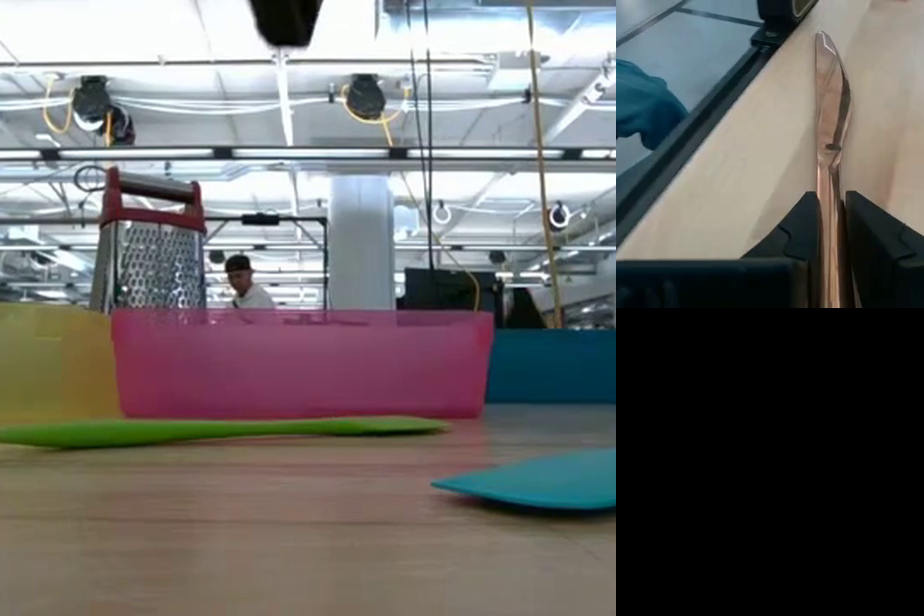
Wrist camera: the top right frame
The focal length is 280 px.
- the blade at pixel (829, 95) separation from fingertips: 5.9 centimeters
